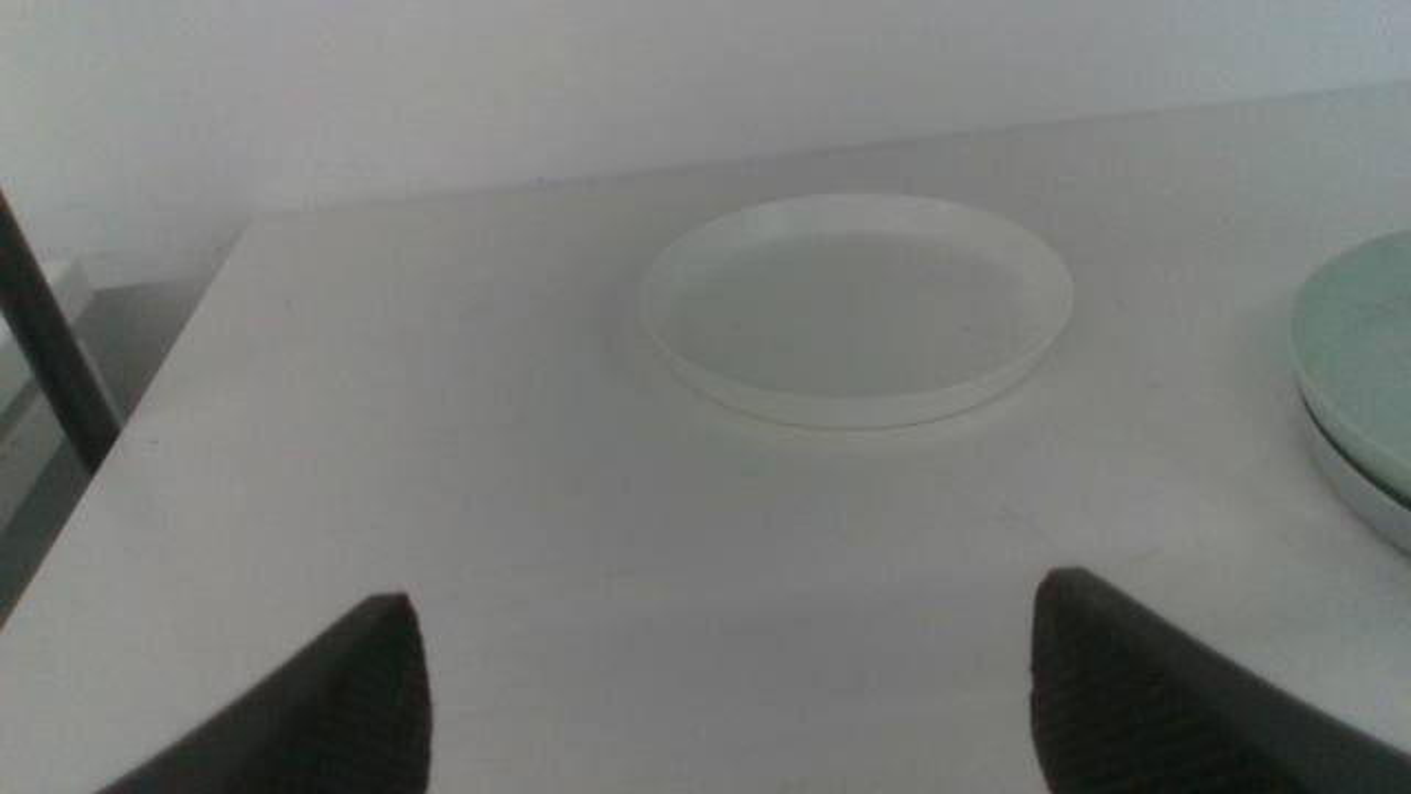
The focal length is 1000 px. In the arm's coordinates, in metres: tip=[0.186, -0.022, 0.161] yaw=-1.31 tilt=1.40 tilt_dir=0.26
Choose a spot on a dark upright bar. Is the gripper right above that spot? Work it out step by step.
Dark upright bar: at (47, 331)
Spot straight below the gripper: below the image
Gap right in the image: about -0.271 m
Gap up in the image: about 0.276 m
Image right, in the arm's axes = (cos(yaw), sin(yaw)) = (cos(-1.31), sin(-1.31)) = (0.258, -0.966)
Image up, in the arm's axes = (-sin(yaw), cos(yaw)) = (0.966, 0.258)
Move = gap right * image right + gap up * image up = -0.271 * (0.258, -0.966) + 0.276 * (0.966, 0.258) = (0.197, 0.333) m
Goal = tip + move = (0.186, -0.022) + (0.197, 0.333) = (0.383, 0.311) m
Length of the move = sqrt(0.197^2 + 0.333^2) = 0.387 m
Lined up (within 0.02 m)? 0.387 >= 0.02, so no
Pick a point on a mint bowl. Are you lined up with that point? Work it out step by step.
Mint bowl: at (1365, 351)
Spot straight below the gripper: below the image
Gap right in the image: about 0.249 m
Gap up in the image: about 0.250 m
Image right, in the arm's axes = (cos(yaw), sin(yaw)) = (cos(-1.31), sin(-1.31)) = (0.258, -0.966)
Image up, in the arm's axes = (-sin(yaw), cos(yaw)) = (0.966, 0.258)
Move = gap right * image right + gap up * image up = 0.249 * (0.258, -0.966) + 0.250 * (0.966, 0.258) = (0.306, -0.176) m
Goal = tip + move = (0.186, -0.022) + (0.306, -0.176) = (0.492, -0.198) m
Length of the move = sqrt(0.306^2 + (-0.176)^2) = 0.353 m
Lined up (within 0.02 m)? 0.353 >= 0.02, so no
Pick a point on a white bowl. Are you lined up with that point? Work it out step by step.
White bowl: at (856, 307)
Spot straight below the gripper: below the image
Gap right in the image: about 0.061 m
Gap up in the image: about 0.320 m
Image right, in the arm's axes = (cos(yaw), sin(yaw)) = (cos(-1.31), sin(-1.31)) = (0.258, -0.966)
Image up, in the arm's axes = (-sin(yaw), cos(yaw)) = (0.966, 0.258)
Move = gap right * image right + gap up * image up = 0.061 * (0.258, -0.966) + 0.320 * (0.966, 0.258) = (0.325, 0.024) m
Goal = tip + move = (0.186, -0.022) + (0.325, 0.024) = (0.511, 0.002) m
Length of the move = sqrt(0.325^2 + 0.024^2) = 0.326 m
Lined up (within 0.02 m)? 0.326 >= 0.02, so no
